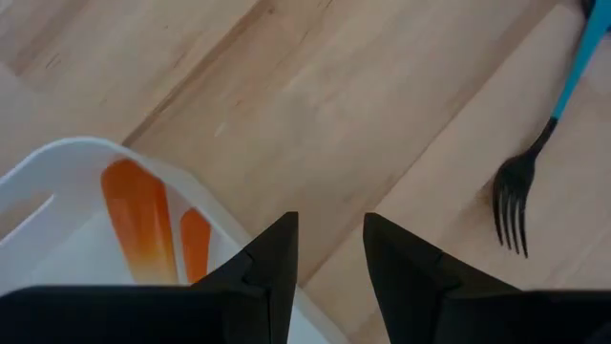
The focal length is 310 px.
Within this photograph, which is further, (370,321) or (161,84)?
(370,321)

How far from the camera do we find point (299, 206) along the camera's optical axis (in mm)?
192

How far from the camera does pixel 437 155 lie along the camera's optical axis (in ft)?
0.66

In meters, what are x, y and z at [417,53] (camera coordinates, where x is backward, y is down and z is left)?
(-0.197, -0.078, -0.071)

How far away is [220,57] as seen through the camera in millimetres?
181

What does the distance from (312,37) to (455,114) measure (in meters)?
0.10

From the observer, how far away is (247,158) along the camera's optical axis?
18.7cm

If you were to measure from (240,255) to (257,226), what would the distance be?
0.393 feet

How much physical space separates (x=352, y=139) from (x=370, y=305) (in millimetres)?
108

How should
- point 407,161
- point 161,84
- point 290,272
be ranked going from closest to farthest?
point 290,272, point 161,84, point 407,161

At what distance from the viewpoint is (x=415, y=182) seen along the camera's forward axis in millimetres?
201

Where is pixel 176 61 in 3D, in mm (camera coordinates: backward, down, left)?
(-178, -66, 76)

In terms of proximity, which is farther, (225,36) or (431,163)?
(431,163)

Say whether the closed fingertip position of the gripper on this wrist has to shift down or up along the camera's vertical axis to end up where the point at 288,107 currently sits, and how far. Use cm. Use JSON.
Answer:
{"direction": "up", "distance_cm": 6.0}

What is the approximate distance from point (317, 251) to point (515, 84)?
6.84 inches

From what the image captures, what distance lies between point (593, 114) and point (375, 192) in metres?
0.17

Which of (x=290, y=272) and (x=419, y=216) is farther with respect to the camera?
(x=419, y=216)

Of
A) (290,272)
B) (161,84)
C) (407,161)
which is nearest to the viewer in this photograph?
(290,272)

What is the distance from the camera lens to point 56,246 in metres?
0.17

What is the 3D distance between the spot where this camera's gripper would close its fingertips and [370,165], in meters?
0.10

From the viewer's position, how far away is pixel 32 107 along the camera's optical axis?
0.17m

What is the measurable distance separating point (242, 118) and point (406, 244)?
13.4 cm

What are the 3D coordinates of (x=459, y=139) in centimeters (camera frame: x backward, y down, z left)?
(-20.4, -2.3, -10.1)

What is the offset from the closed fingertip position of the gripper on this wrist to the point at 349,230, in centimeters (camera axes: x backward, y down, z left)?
(-8.8, 1.6, -1.7)

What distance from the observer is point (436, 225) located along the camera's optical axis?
205 mm

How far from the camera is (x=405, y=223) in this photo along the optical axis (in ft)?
0.66

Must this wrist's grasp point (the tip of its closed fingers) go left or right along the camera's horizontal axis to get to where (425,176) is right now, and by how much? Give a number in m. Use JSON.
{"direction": "right", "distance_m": 0.067}
